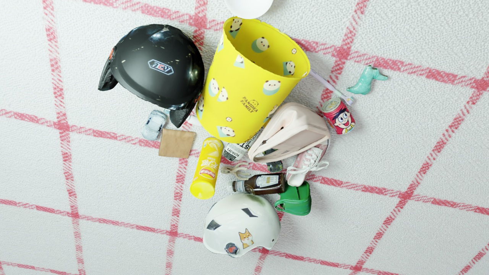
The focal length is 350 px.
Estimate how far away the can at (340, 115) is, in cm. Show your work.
Edges: (327, 100), (348, 132)
True span ~ 10.9 cm
Span in the image = sqrt((348 - 327)**2 + (132 - 100)**2) = 38 px
Distance from the camera = focal length * true span / span in the image = 350 * 10.9 / 38 = 100.4 cm
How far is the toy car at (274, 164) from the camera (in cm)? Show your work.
Edges: (270, 148), (277, 172)
True span ~ 8.0 cm
Span in the image = sqrt((277 - 270)**2 + (172 - 148)**2) = 25 px
Distance from the camera = focal length * true span / span in the image = 350 * 8.0 / 25 = 112.0 cm
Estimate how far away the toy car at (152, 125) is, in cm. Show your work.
Edges: (161, 111), (147, 139)
True span ~ 10.0 cm
Span in the image = sqrt((161 - 147)**2 + (139 - 111)**2) = 31 px
Distance from the camera = focal length * true span / span in the image = 350 * 10.0 / 31 = 112.9 cm
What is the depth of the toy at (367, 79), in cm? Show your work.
Edges: (377, 68), (354, 93)
True span ~ 9.3 cm
Span in the image = sqrt((377 - 354)**2 + (93 - 68)**2) = 34 px
Distance from the camera = focal length * true span / span in the image = 350 * 9.3 / 34 = 95.7 cm
